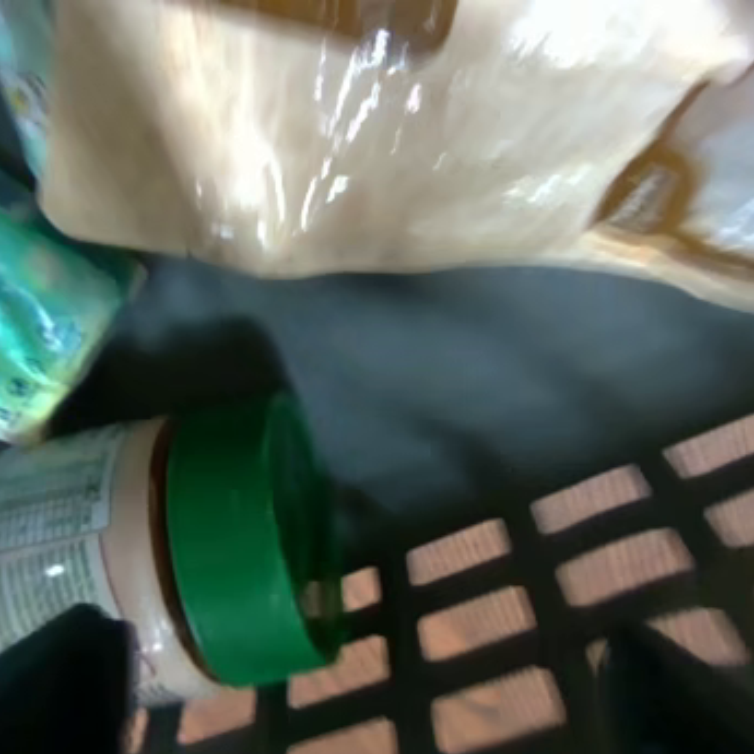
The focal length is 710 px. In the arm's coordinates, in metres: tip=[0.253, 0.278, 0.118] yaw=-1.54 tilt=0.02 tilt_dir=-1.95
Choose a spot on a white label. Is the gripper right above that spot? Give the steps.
White label: pixel (38, 501)
Spot straight below the gripper: (354, 353)
Gap right in the picture ≈ -0.067 m
Gap up in the picture ≈ -0.015 m
Picture right, in the arm's axes = (cos(yaw), sin(yaw)) = (cos(-1.54), sin(-1.54)) = (0.031, -1.000)
Picture up, in the arm's axes = (-sin(yaw), cos(yaw)) = (1.000, 0.031)
Move = gap right · picture right + gap up · picture up = -0.067 · (0.031, -1.000) + (-0.015) · (1.000, 0.031) = (-0.017, 0.067) m
New position = tip + move = (0.253, 0.278) + (-0.017, 0.067) = (0.236, 0.345) m
Distance to move = √((-0.017)² + 0.067²) = 0.069 m
Lined up (within 0.02 m)? 0.069 ≥ 0.02, so no
